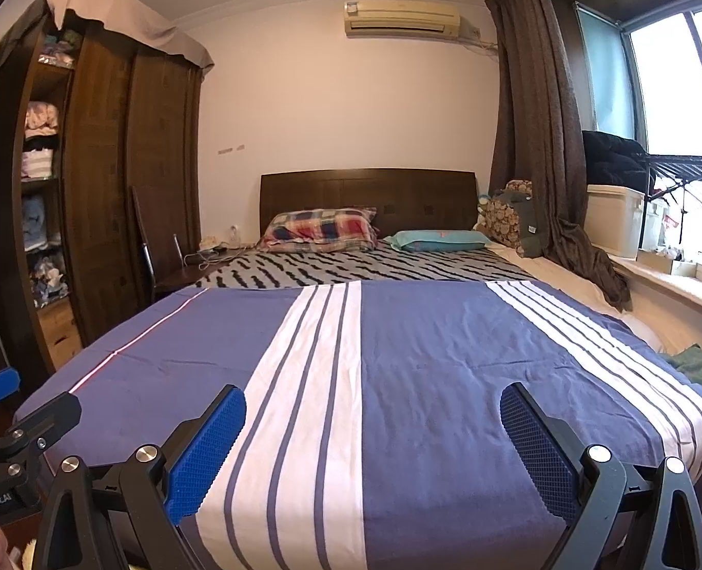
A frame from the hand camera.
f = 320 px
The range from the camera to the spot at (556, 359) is 52.7 cm.
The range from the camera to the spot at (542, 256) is 143.7 cm.
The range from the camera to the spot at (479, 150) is 193.1 cm.
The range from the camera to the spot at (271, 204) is 206.4 cm.
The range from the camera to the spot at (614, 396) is 37.0 cm.
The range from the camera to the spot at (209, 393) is 47.9 cm.
